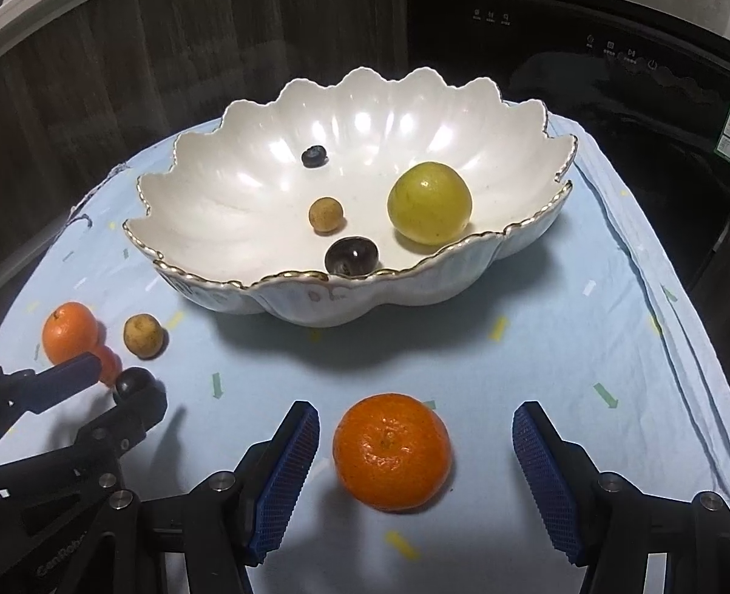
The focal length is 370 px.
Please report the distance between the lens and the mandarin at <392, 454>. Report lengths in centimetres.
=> 11.9 cm
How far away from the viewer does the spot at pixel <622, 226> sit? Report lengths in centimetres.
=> 22.0 cm
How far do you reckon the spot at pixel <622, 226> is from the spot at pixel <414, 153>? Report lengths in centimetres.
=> 17.8 cm
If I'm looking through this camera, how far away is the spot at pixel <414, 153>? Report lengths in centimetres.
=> 29.9 cm
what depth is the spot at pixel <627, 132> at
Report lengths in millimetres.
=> 328 mm
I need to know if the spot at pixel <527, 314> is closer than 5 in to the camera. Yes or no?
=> No
